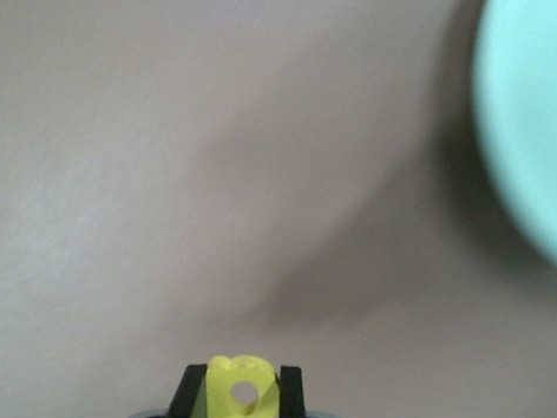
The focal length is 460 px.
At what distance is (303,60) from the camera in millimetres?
204

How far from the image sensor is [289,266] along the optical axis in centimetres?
21.4

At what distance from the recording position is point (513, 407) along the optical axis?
229 mm

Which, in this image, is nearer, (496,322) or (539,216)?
(539,216)

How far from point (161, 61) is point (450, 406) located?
21.6cm

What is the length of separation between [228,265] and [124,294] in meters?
0.050

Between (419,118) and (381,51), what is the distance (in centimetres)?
3.4

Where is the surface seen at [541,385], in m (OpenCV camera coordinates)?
(0.134, 0.090, 0.229)

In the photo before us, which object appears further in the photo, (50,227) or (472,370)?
(472,370)

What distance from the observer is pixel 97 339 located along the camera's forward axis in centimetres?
21.1

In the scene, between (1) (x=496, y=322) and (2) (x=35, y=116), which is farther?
(1) (x=496, y=322)

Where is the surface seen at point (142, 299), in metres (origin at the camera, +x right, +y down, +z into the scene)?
(-0.064, 0.042, 0.210)

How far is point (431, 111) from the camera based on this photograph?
21.0cm

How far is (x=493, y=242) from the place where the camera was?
218 millimetres

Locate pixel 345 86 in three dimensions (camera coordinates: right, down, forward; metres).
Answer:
(0.030, -0.054, 0.206)

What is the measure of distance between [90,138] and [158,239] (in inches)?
2.10

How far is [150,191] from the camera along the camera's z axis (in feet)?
0.675

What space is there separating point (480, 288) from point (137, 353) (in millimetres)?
168

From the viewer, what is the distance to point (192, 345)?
0.215 m

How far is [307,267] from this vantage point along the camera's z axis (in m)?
0.214
